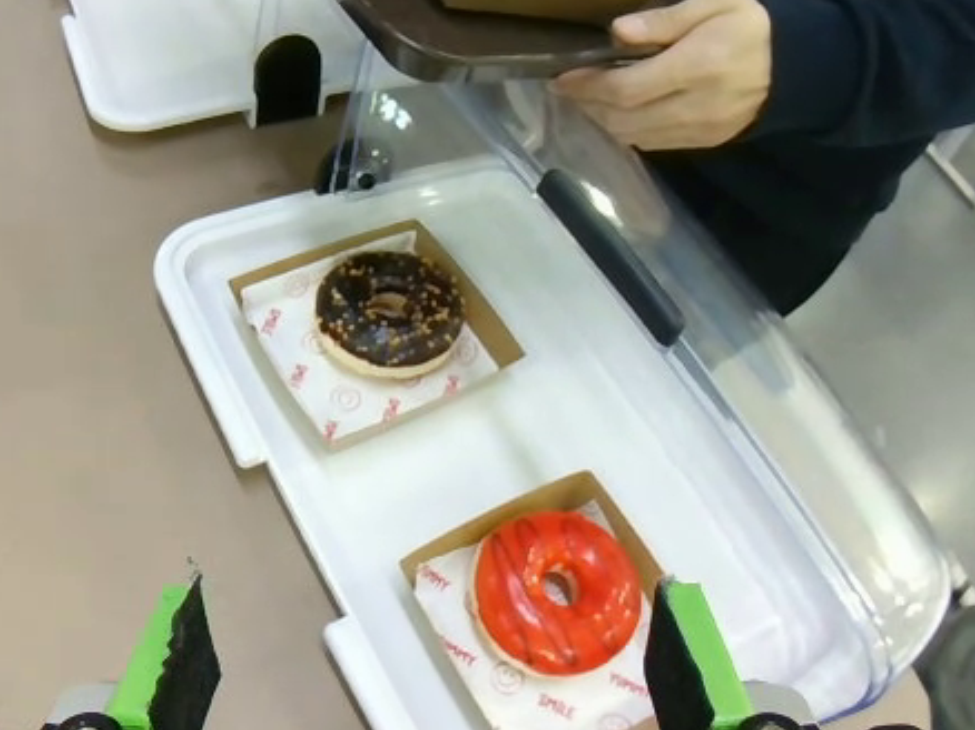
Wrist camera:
Tell me how wide the chocolate donut at column 390, row 310 is. (Unit: millimetres) Roughly is fine.
=> 91 millimetres.
Along the viewing direction, how far away is the chocolate donut at column 390, row 310 in millimetres? Roughly is fine.
=> 496 millimetres.
From the chocolate donut at column 390, row 310, how far is the dark sleeve at column 873, row 70 in millimetres? Roughly is fine.
=> 321 millimetres.
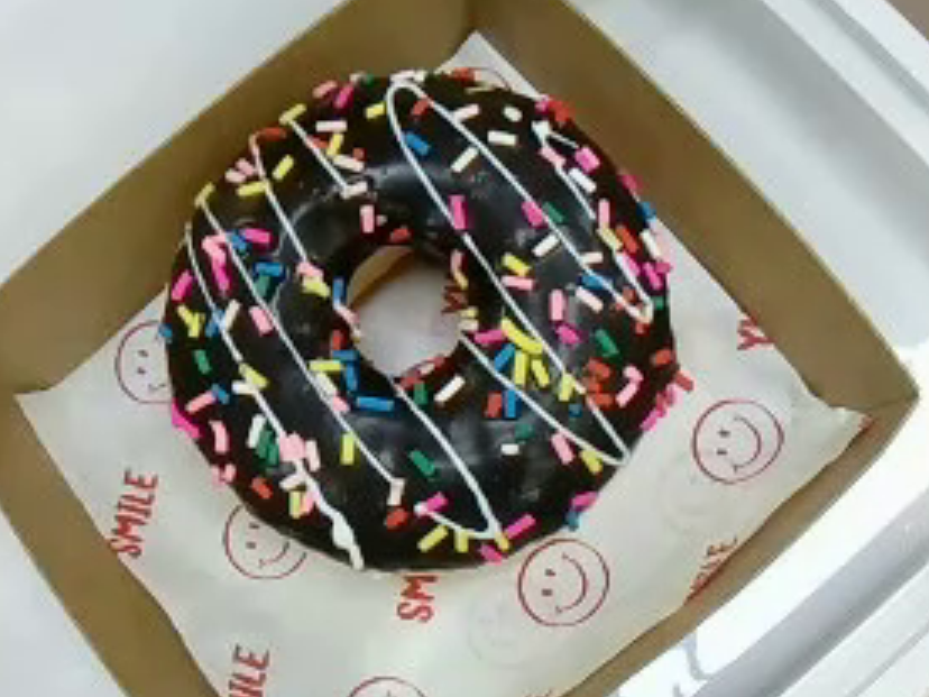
Tell me how wide the chocolate sprinkled donut at column 449, row 466 is. (Unit: millimetres) Roughly is fine.
=> 89 millimetres.
Along the viewing direction, how far away is the chocolate sprinkled donut at column 449, row 466 in millimetres? Roughly is fine.
=> 207 millimetres.
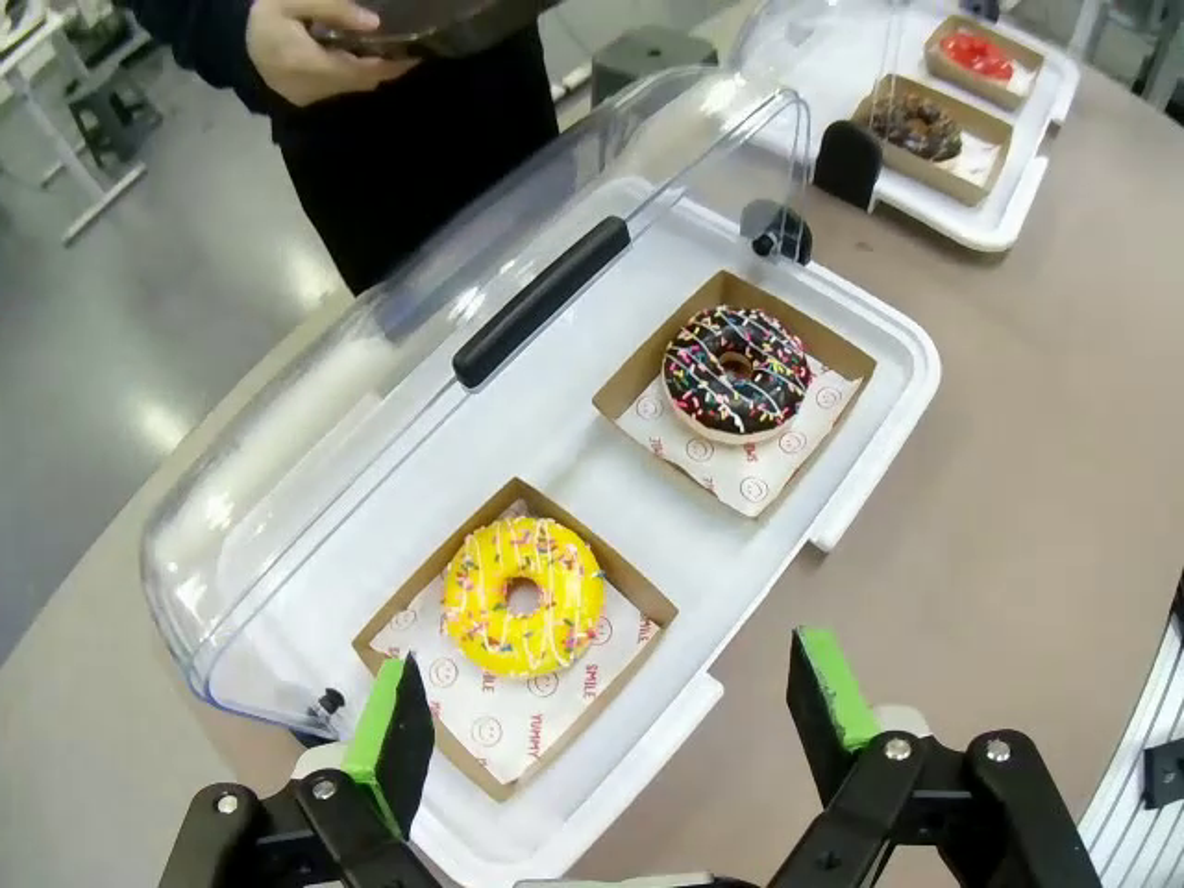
Tell me how wide the yellow donut at column 520, row 646 is. (Unit: millimetres) Roughly is fine.
=> 91 millimetres.
Along the viewing direction, how far away is the chocolate sprinkle donut at column 737, row 374 in millimetres? Roughly is fine.
=> 420 millimetres.
